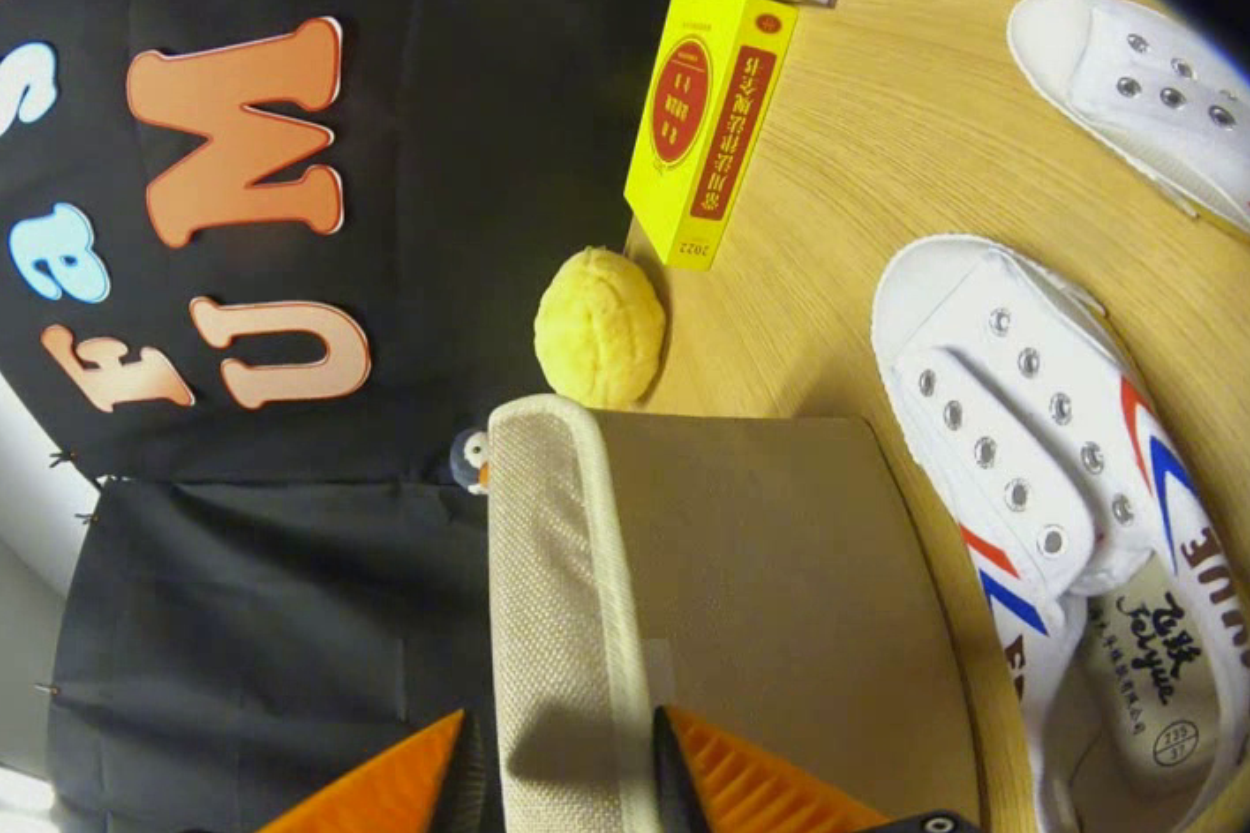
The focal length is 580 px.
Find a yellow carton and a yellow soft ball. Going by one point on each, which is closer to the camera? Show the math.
Yellow carton: at (737, 64), depth ~ 27.9 cm
Yellow soft ball: at (595, 311), depth ~ 49.7 cm
Comparison: 27.9 < 49.7
Closer to the camera: yellow carton
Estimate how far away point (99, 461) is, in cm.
107.7
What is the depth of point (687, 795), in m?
0.092
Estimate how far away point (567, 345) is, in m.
0.522
